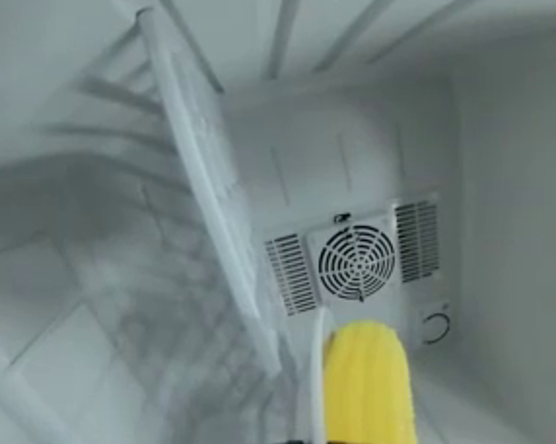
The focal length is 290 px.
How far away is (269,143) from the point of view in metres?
0.264

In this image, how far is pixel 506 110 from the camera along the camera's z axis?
0.648 ft

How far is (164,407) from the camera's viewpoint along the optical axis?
0.927 feet

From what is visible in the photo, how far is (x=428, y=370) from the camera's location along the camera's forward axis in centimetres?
30.7

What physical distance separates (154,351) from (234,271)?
25.6 cm

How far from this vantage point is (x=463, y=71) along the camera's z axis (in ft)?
0.763

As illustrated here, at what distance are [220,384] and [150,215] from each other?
0.686 ft

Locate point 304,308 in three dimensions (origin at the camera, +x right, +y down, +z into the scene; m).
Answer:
(0.027, 0.091, 0.300)

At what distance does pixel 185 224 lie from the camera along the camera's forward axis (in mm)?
272

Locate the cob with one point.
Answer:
(368,388)

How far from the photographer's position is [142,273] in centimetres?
27.8

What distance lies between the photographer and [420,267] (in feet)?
0.971

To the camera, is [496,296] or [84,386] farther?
[496,296]

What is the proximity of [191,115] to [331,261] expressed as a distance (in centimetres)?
21.5

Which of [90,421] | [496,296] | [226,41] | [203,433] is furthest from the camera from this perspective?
[203,433]

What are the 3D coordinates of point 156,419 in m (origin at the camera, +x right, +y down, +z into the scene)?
(-0.138, 0.201, 0.260)

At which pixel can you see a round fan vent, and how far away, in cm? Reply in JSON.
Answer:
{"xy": [354, 259], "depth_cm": 28.1}

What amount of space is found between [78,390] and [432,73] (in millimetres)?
405
